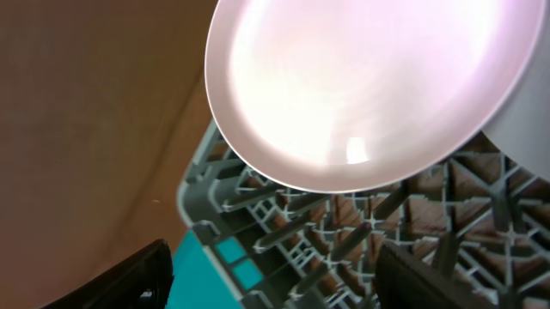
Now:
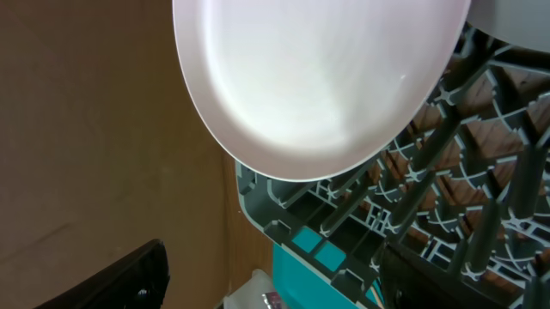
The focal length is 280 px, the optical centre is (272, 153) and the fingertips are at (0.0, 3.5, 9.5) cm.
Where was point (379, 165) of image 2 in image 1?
[325, 206]
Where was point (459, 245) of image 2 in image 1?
[364, 299]
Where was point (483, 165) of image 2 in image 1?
[410, 236]
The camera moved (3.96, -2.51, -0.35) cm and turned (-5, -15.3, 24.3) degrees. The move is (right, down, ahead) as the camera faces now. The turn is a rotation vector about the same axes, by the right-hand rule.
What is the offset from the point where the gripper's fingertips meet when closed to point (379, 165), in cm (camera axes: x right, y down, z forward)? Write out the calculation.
Same point in image 1: (325, 206)
Lens distortion: small
Without the rotation = (325, 206) rotated by (5, 15.3, -24.3) degrees = (420, 140)
Shift in x = 420 - 379 = 41 px
Pixels from centre = 420 - 272 = 148 px
Depth = (focal length * move right - pixels from centre * move ahead) / shift = (280 * 3.96 - 148 * (-0.35)) / 41 = (1108.8 - (-51.8)) / 41 = 1160.6 / 41 = 28.3 cm
Right of the camera = (x - centre x) * depth / focal length = (379 - 272) * 28.3 / 280 = 10.8 cm
Down from the camera = (y - centre y) * depth / focal length = (165 - 153) * 28.3 / 280 = 1.2 cm
Offset = (right, down, depth) - fingertips = (10.8, 1.2, 28.3) - (0.0, 3.5, 9.5) = (10.8, -2.3, 18.8) cm
Between the fingers? no
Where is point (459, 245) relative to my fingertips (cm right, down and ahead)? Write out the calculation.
Same point in image 1: (364, 299)
Lens distortion: small
Without the rotation = (364, 299) rotated by (5, 15.3, -24.3) degrees = (507, 218)
Shift in x = 507 - 459 = 48 px
Pixels from centre = 507 - 272 = 235 px
Depth = (focal length * move right - pixels from centre * move ahead) / shift = (280 * 3.96 - 235 * (-0.35)) / 48 = (1108.8 - (-82.25)) / 48 = 1191.05 / 48 = 24.8 cm
Right of the camera ≈ 16.8 cm
Down from the camera ≈ 8.2 cm
Offset = (right, down, depth) - fingertips = (16.8, 8.2, 24.8) - (0.0, 3.5, 9.5) = (16.8, 4.7, 15.3) cm
Between the fingers? no
